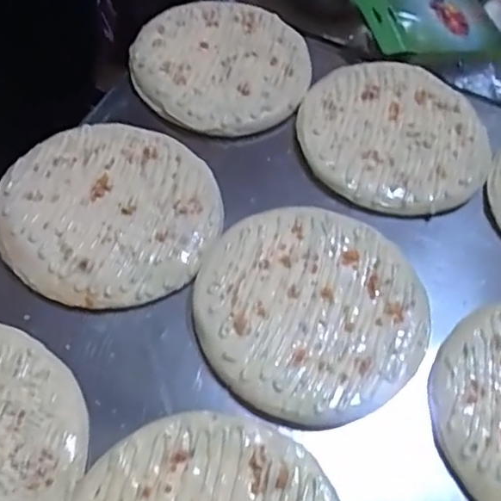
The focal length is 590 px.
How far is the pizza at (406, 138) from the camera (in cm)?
62.6
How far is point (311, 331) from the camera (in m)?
0.506
